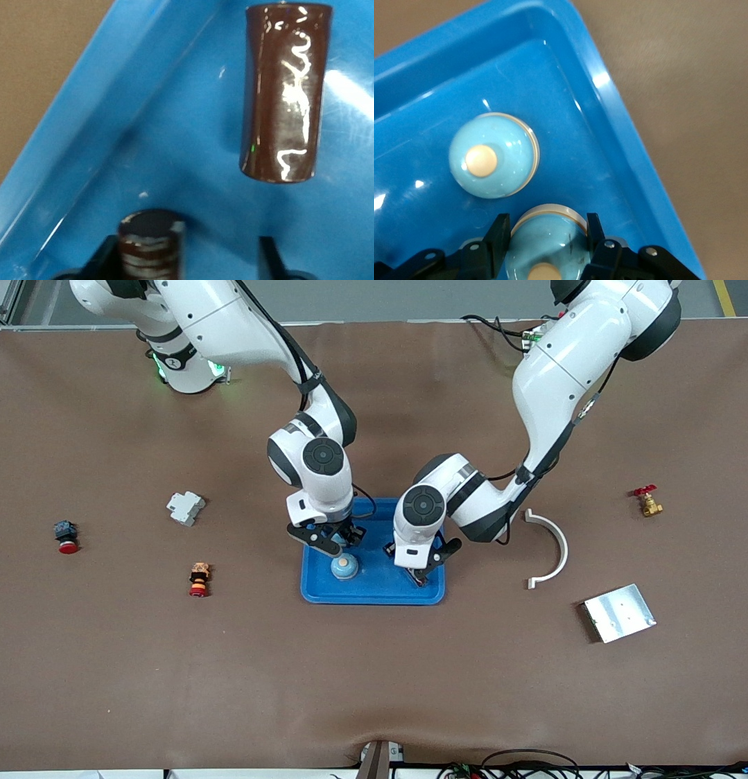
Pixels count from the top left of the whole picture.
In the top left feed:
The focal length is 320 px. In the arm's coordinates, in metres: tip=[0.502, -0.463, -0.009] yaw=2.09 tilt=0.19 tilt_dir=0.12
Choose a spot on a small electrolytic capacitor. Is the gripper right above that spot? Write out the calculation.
Small electrolytic capacitor: at (151, 268)
Going straight down, the gripper lands at: (189, 260)
Gap right in the picture ≈ -0.011 m
Gap up in the picture ≈ 0.018 m, after correcting for the viewing angle (in raw pixels, the point is below the landing spot)
Picture right, in the arm's axes = (cos(yaw), sin(yaw)) = (cos(2.09), sin(2.09)) = (-0.496, 0.868)
Picture up, in the arm's axes = (-sin(yaw), cos(yaw)) = (-0.868, -0.496)
Move = gap right × picture right + gap up × picture up = -0.011 × (-0.496, 0.868) + 0.018 × (-0.868, -0.496) = (-0.010, -0.018) m
Goal = tip + move = (0.502, -0.463) + (-0.010, -0.018) = (0.492, -0.481) m
Length of the move = √((-0.010)² + (-0.018)²) = 0.021 m
Lined up (within 0.02 m)? 0.021 ≥ 0.02, so no
